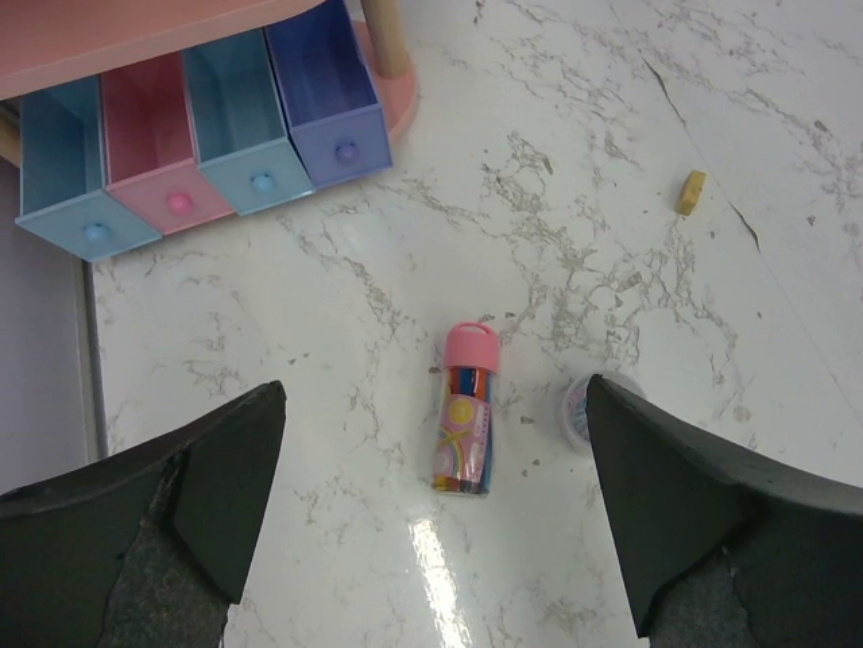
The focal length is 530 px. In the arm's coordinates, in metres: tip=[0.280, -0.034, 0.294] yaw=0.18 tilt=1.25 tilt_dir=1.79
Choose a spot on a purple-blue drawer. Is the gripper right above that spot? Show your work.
Purple-blue drawer: pixel (331, 101)
Going straight down, the gripper lands at: (478, 475)
Offset right in the picture ≈ -0.133 m
Offset up in the picture ≈ 0.349 m
Picture right, in the arm's axes = (cos(yaw), sin(yaw)) = (cos(0.18), sin(0.18)) = (0.984, 0.179)
Picture up, in the arm's axes = (-sin(yaw), cos(yaw)) = (-0.179, 0.984)
Move = offset right × picture right + offset up × picture up = -0.133 × (0.984, 0.179) + 0.349 × (-0.179, 0.984) = (-0.193, 0.320) m
New position = tip + move = (0.280, -0.034) + (-0.193, 0.320) = (0.087, 0.286) m
Distance to move = √((-0.193)² + 0.320²) = 0.374 m
Lined up (within 0.02 m)? 0.374 ≥ 0.02, so no
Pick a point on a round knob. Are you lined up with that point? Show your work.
Round knob: pixel (181, 205)
Going straight down, the gripper lands at: (478, 475)
Offset right in the picture ≈ -0.240 m
Offset up in the picture ≈ 0.216 m
Picture right, in the arm's axes = (cos(yaw), sin(yaw)) = (cos(0.18), sin(0.18)) = (0.984, 0.179)
Picture up, in the arm's axes = (-sin(yaw), cos(yaw)) = (-0.179, 0.984)
Move = offset right × picture right + offset up × picture up = -0.240 × (0.984, 0.179) + 0.216 × (-0.179, 0.984) = (-0.275, 0.170) m
New position = tip + move = (0.280, -0.034) + (-0.275, 0.170) = (0.005, 0.136) m
Distance to move = √((-0.275)² + 0.170²) = 0.323 m
Lined up (within 0.02 m)? 0.323 ≥ 0.02, so no
